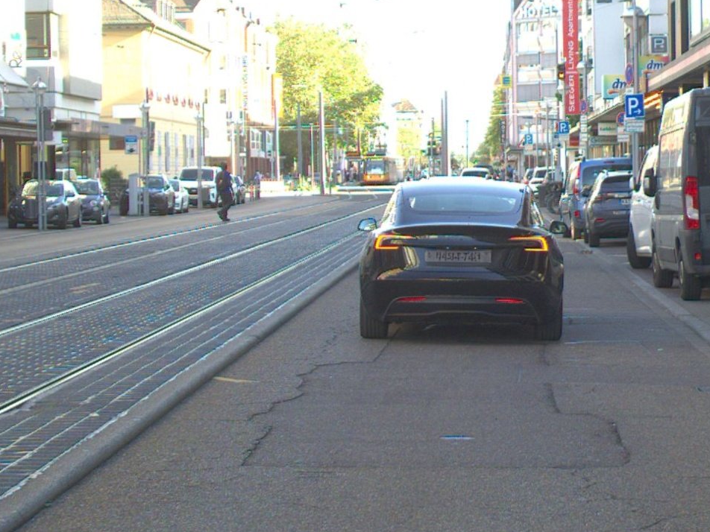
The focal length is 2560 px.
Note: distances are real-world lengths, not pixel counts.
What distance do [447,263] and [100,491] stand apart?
1019 centimetres

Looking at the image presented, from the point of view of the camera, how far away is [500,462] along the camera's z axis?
13166 millimetres

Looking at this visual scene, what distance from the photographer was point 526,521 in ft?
35.9

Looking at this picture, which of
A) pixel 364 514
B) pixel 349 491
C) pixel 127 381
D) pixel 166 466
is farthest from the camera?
pixel 127 381

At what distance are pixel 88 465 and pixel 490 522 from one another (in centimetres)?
243

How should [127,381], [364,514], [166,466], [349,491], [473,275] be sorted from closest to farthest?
[364,514], [349,491], [166,466], [127,381], [473,275]

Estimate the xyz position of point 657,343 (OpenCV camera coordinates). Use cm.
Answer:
(262, 67, 2210)

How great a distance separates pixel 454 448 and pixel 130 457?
180 cm

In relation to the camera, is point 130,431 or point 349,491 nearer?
point 349,491

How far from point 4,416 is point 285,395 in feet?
8.20

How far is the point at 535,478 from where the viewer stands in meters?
12.4

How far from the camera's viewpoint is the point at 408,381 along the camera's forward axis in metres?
18.0

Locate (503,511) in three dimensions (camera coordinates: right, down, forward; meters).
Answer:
(0.66, 1.08, 11.38)

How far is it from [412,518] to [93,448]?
2.62 m

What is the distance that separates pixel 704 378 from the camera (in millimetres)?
18643

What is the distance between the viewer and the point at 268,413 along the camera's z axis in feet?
51.5

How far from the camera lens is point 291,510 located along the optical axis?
11.5 m

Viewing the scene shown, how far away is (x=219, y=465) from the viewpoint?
1317cm

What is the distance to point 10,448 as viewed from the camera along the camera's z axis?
43.2 feet

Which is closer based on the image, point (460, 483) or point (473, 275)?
point (460, 483)

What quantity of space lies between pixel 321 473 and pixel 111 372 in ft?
17.4

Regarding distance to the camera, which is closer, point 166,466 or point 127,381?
point 166,466

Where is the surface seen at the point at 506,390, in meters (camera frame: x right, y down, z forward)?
(1.03, 0.85, 17.50)
